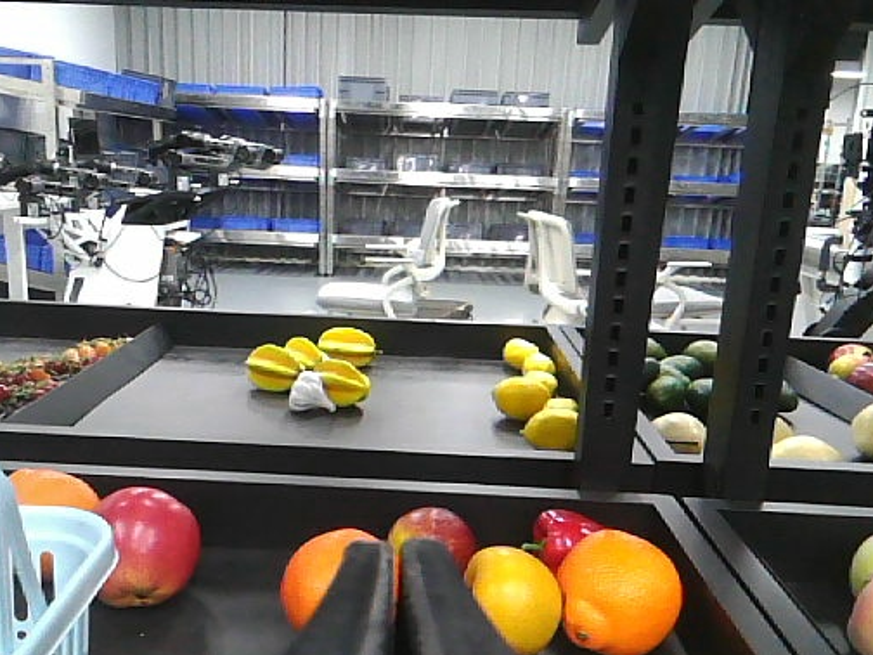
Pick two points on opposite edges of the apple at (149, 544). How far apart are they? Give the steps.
Physical size ≈ 9.4 cm
Opposite edges: (146, 488), (153, 604)
Size in the image = √((153 − 146)² + (604 − 488)²) = 116 px
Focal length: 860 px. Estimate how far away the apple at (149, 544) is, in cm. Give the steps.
Distance = focal length × physical size ÷ size in the image = 860 × 9.4 ÷ 116 = 69.7 cm
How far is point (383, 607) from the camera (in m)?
0.10
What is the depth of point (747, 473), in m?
0.82
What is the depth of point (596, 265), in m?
0.80
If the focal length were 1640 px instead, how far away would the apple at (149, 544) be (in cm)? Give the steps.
Distance = focal length × physical size ÷ size in the image = 1640 × 9.4 ÷ 116 = 132.9 cm
